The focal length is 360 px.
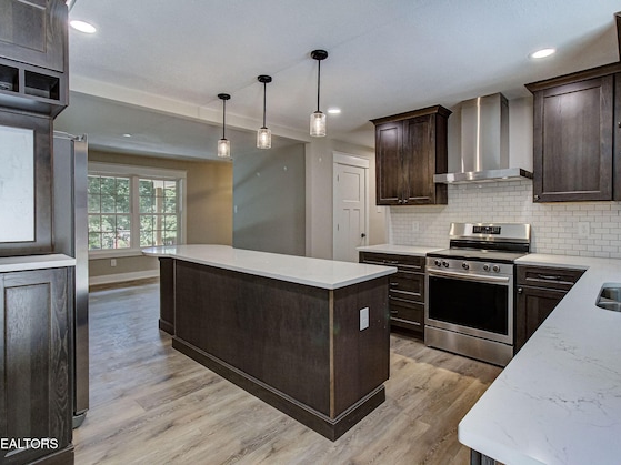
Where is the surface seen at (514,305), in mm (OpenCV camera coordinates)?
(1687, 604, 2927)

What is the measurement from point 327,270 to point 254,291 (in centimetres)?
54

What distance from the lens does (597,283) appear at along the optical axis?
190 centimetres

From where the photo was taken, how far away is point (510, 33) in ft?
7.48

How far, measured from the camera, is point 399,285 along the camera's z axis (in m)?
3.67

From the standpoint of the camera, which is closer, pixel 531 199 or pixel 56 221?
pixel 56 221

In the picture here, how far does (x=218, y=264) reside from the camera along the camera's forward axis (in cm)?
260

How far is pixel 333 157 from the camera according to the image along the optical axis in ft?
17.4

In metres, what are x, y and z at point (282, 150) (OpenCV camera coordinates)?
(-0.43, -1.28, 5.57)

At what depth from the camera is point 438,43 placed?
2.42 meters

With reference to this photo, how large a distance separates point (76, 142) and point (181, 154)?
15.5 ft

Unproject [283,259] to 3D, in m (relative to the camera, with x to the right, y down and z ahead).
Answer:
(-0.21, 0.21, 2.83)

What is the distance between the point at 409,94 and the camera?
342cm

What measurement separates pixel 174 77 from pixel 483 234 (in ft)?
10.8

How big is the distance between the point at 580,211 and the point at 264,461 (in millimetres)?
3264

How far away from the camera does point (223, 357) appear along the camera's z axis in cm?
280

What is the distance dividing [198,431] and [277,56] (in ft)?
8.33

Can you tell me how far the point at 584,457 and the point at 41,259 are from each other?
2.18 metres

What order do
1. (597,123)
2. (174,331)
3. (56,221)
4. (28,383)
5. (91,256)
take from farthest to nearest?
(91,256)
(174,331)
(597,123)
(56,221)
(28,383)

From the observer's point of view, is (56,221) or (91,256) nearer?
(56,221)

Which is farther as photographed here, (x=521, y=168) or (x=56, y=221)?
(x=521, y=168)

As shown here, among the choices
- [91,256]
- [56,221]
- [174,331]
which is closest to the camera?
[56,221]

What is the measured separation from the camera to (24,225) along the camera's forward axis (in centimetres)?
202
